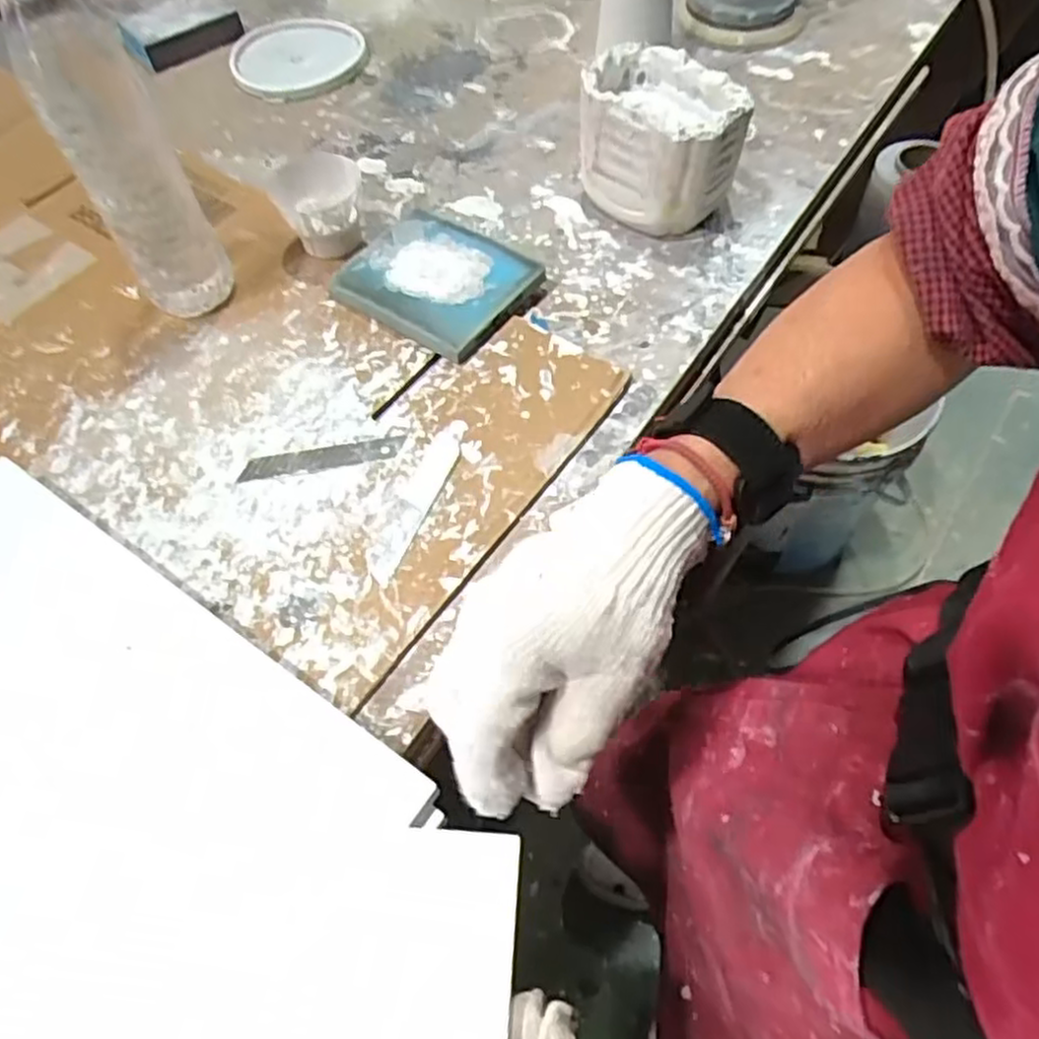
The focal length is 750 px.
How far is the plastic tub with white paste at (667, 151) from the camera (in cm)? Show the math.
Opposite edges: (667, 46), (667, 237)
Actual size ≈ 13.7 cm
Size in the image = 237 - 46 = 191 px
Depth = focal length · actual size / size in the image = 750 · 13.7 / 191 = 53.8 cm
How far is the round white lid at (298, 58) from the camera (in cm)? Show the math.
Opposite edges: (230, 72), (367, 45)
Actual size ≈ 13.2 cm
Size in the image = √((367 - 230)² + (72 - 45)²) = 140 px
Depth = focal length · actual size / size in the image = 750 · 13.2 / 140 = 70.7 cm
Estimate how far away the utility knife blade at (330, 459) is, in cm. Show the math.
Opposite edges: (241, 473), (401, 446)
Actual size ≈ 9.8 cm
Size in the image = √((401 - 241)² + (473 - 446)²) = 162 px
Depth = focal length · actual size / size in the image = 750 · 9.8 / 162 = 45.4 cm
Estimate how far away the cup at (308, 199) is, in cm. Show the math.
Opposite edges: (316, 151), (316, 258)
Actual size ≈ 7.8 cm
Size in the image = 258 - 151 = 107 px
Depth = focal length · actual size / size in the image = 750 · 7.8 / 107 = 54.7 cm
